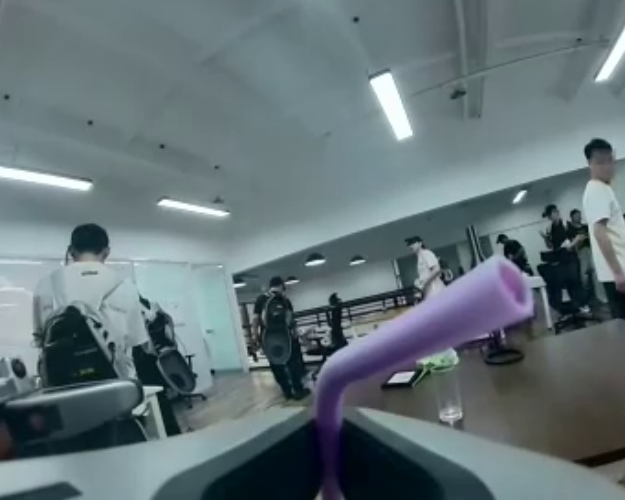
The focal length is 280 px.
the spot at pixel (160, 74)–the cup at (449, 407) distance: 12.0 feet.
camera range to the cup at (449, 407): 1.8 feet.
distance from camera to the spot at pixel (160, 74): 8.5 feet.
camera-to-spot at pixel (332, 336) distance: 12.2 feet.
